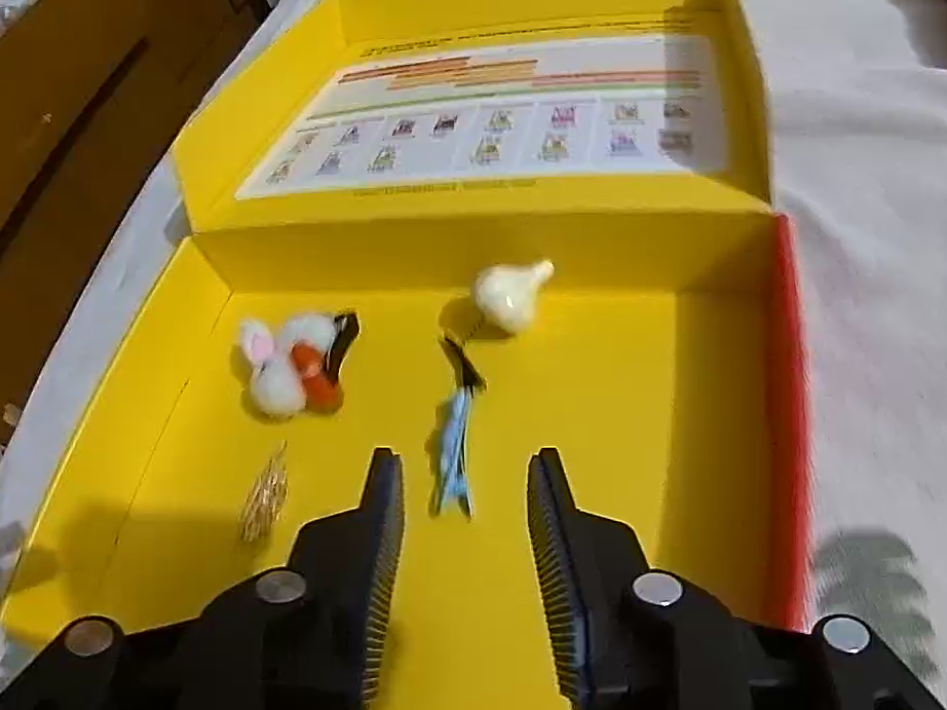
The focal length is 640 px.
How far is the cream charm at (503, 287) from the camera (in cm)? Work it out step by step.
True size ≈ 3.0 cm
Endpoints: (477, 276), (537, 302)
Size in pixels = √((537 - 477)² + (302 - 276)²) = 65 px
Distance from the camera = focal length × true size / size in pixels = 640 × 3.0 / 65 = 29.5 cm
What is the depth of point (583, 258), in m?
0.293
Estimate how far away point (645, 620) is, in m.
0.075
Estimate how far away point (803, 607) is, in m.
0.148
